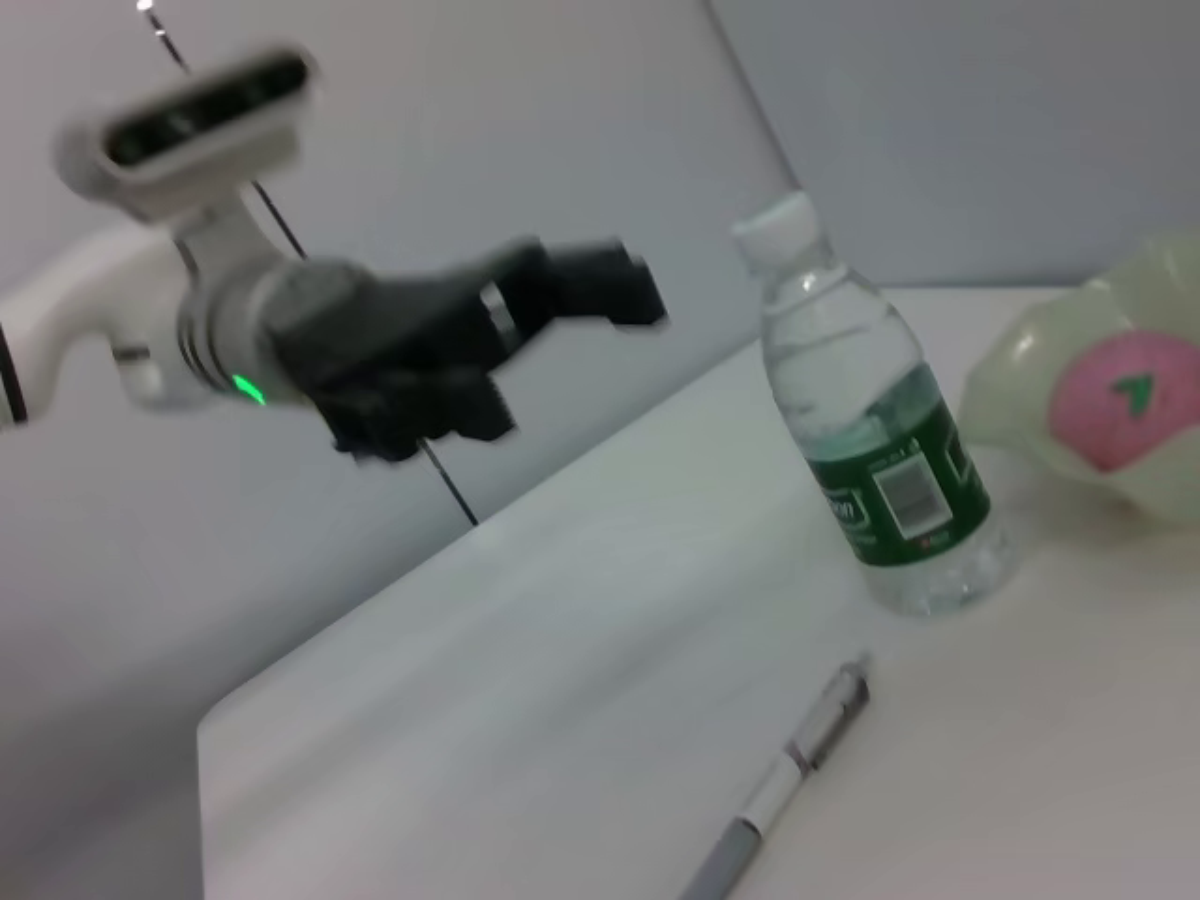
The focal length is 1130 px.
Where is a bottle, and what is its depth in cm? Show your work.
Location: (878, 449)
Endpoints: (765, 210), (961, 602)
Span in pixels = √((961 − 765)² + (602 − 210)²) = 438 px
True span ≈ 17.4 cm
Distance from the camera = focal length × true span ÷ span in pixels = 1130 × 17.4 ÷ 438 = 44.9 cm
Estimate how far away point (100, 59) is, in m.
0.746
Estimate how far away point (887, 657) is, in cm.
45.5
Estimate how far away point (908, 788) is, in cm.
38.4
